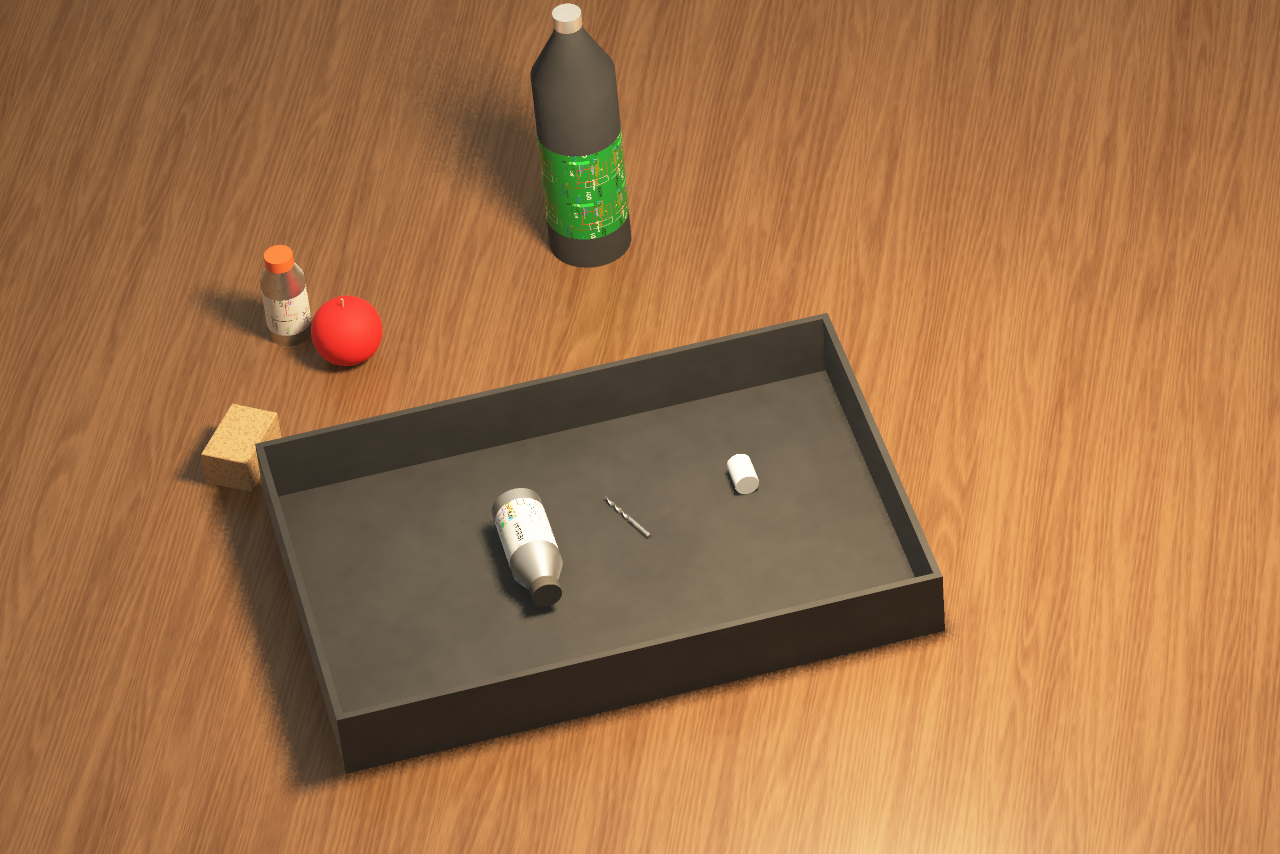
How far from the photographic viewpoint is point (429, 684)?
4.73 meters

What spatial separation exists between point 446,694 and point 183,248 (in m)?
0.82

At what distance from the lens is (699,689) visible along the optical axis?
15.423ft

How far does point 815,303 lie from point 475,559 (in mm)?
499

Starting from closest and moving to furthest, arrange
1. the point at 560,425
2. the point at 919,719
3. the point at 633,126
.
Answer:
the point at 919,719 → the point at 560,425 → the point at 633,126

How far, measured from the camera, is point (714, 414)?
16.326 ft

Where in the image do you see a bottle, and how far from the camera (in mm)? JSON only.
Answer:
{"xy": [580, 145], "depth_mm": 5043}

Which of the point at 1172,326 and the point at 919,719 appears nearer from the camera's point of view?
the point at 919,719

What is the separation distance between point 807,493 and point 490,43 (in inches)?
32.41

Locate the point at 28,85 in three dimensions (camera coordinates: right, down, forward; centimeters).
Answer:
(-68.6, -38.3, 545.1)

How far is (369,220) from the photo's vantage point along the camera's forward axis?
5.24m

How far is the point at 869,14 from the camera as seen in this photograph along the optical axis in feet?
17.83

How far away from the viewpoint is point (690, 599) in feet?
15.70

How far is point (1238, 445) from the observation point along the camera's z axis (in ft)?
16.05

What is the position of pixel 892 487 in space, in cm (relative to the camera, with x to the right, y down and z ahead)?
(24.9, 6.0, 479.5)

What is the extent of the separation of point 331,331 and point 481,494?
257 millimetres

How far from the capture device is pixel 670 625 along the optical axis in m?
4.76

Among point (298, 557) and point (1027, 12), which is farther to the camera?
point (1027, 12)
